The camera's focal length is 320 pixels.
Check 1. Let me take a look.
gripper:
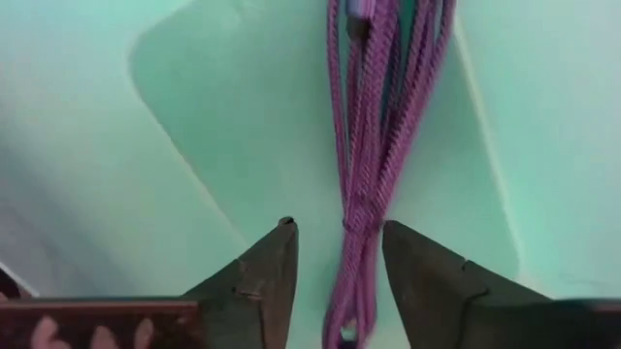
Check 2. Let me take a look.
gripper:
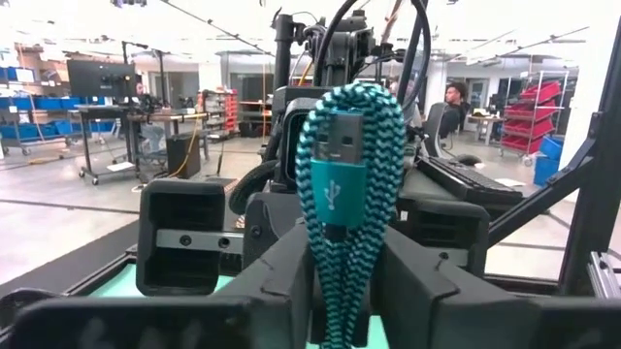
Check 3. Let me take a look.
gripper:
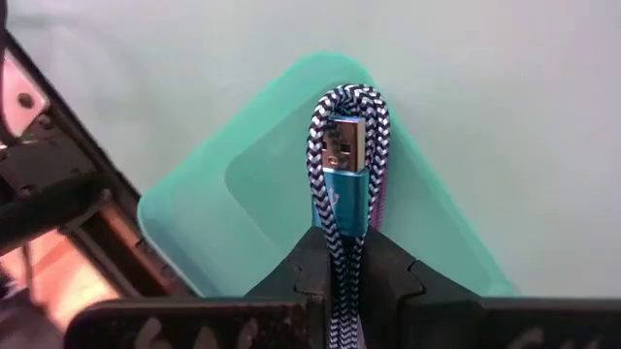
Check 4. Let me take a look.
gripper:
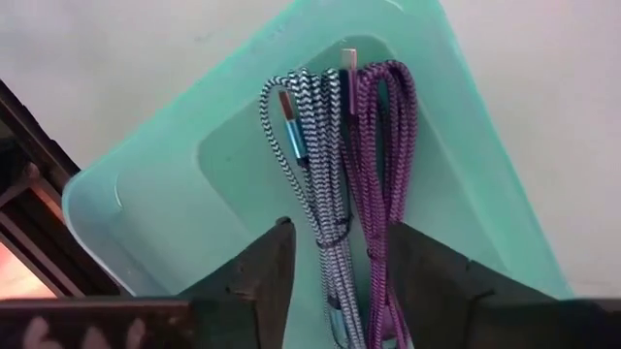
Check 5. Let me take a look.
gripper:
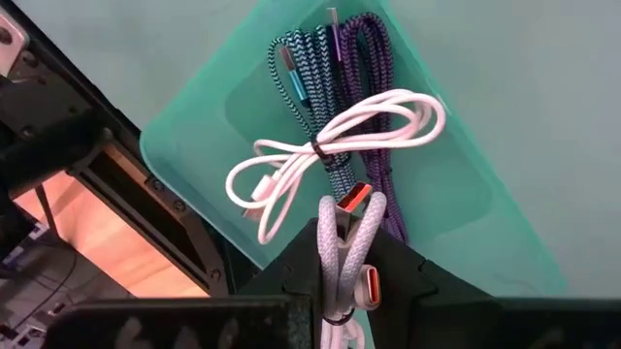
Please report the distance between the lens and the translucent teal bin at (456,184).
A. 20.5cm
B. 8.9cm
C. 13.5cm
A

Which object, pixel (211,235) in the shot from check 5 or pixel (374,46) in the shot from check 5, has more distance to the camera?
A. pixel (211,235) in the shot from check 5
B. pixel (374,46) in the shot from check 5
A

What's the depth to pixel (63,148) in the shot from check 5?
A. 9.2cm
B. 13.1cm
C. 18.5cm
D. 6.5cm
C

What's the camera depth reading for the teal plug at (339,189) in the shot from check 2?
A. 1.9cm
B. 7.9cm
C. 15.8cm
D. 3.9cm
B

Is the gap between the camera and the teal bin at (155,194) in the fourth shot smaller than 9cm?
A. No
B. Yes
A

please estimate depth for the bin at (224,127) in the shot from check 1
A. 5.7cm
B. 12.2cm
B

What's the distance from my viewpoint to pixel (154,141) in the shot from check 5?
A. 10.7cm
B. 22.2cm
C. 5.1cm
B

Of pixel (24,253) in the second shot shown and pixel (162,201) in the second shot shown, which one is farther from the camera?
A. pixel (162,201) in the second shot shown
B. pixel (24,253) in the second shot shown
B

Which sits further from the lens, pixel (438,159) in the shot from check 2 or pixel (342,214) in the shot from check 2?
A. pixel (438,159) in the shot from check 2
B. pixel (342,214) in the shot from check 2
A

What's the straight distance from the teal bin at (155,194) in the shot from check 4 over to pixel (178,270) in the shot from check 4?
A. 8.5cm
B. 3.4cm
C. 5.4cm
C

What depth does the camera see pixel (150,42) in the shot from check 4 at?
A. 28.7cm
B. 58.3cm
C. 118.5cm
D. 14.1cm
D

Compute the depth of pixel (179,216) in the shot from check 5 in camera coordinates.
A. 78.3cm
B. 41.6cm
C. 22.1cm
C

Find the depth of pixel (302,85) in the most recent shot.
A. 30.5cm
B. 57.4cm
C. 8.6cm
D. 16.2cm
D

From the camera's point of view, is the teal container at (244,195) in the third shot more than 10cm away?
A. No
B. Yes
B

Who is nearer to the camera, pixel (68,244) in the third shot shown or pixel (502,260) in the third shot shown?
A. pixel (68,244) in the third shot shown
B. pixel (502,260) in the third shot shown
B

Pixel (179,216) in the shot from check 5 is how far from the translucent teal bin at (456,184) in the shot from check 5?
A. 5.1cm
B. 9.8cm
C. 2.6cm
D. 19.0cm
D

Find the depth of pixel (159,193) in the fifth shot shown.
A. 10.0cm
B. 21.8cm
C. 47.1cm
B

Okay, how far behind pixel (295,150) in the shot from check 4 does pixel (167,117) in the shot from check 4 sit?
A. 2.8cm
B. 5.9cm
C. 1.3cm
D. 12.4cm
A

